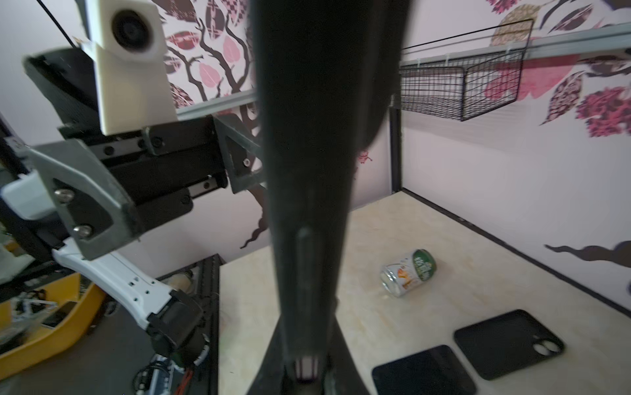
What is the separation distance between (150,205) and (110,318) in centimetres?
70.4

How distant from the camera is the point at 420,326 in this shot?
0.432 metres

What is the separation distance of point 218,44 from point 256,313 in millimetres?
641

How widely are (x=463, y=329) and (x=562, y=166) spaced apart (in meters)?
0.365

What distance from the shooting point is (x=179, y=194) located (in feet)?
0.558

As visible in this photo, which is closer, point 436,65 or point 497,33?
point 497,33

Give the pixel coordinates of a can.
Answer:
(408, 272)

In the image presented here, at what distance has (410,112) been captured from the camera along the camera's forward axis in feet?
2.502

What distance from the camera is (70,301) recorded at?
0.678 m

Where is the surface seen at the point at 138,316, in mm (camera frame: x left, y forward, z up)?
(281, 371, -203)

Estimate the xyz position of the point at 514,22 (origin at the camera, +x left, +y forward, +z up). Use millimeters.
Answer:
(-391, 414, 288)

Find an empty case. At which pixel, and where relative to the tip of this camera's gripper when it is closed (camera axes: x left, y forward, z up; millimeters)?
(509, 342), offset (-350, 285, -198)

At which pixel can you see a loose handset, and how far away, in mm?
[423,371], 366 mm

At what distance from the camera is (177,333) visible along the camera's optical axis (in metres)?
0.395

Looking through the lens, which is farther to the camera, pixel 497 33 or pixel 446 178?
pixel 446 178

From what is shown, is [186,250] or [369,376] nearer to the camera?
[369,376]

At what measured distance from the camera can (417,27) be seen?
2.038 ft

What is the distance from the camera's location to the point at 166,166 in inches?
6.45

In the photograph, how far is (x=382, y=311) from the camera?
47.3 centimetres

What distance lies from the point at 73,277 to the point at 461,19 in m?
1.272
